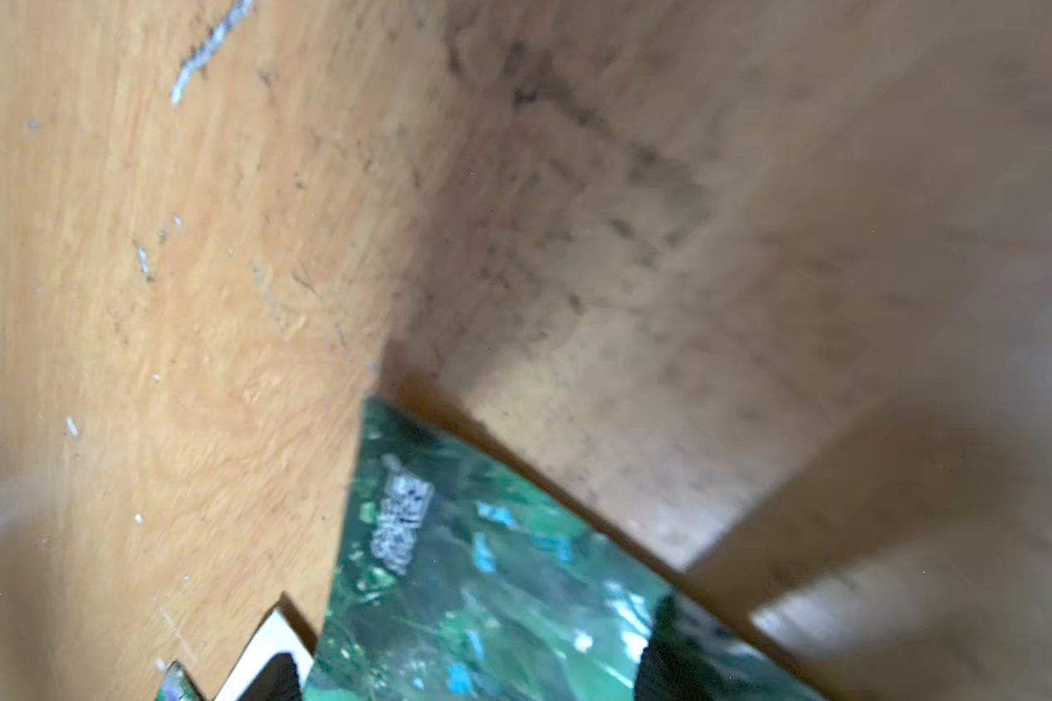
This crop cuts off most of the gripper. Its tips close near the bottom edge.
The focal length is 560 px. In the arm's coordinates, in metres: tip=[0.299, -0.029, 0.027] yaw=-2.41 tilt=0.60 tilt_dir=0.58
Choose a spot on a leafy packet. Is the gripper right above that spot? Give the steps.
Leafy packet: pixel (426, 542)
Where the gripper would land: (506, 613)
Error right in the image: about -0.019 m
Error up in the image: about 0.007 m
Image right, in the arm's axes = (cos(yaw), sin(yaw)) = (cos(-2.41), sin(-2.41)) = (-0.744, -0.668)
Image up, in the arm's axes = (-sin(yaw), cos(yaw)) = (0.668, -0.744)
Move = error right * image right + error up * image up = -0.019 * (-0.744, -0.668) + 0.007 * (0.668, -0.744) = (0.019, 0.007) m
Goal = tip + move = (0.299, -0.029) + (0.019, 0.007) = (0.318, -0.022) m
Distance to move = sqrt(0.019^2 + 0.007^2) = 0.02025 m
Lined up (within 0.02 m)? 0.02025 >= 0.02, so no
